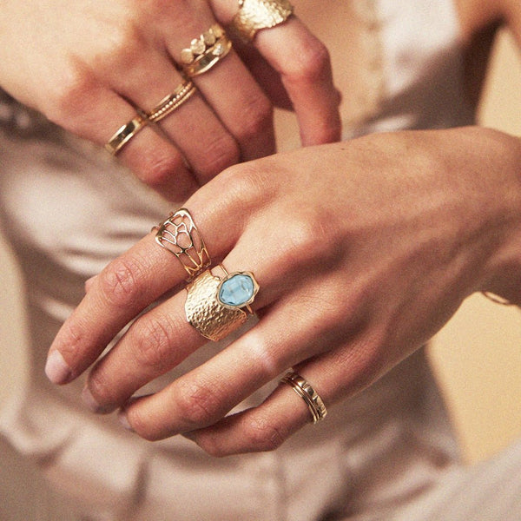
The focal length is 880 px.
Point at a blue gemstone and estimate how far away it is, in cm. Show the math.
Pixel: (237, 290)
Edge pixels: (220, 300), (253, 280)
Apparent size = sqrt((253 - 220)**2 + (300 - 280)**2) = 39 px
Physical size ~ 1.1 cm
Depth = focal length * physical size / apparent size = 880 * 1.1 / 39 = 24.8 cm
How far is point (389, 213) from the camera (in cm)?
28.5
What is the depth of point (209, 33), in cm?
28.5
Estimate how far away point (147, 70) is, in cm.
27.9
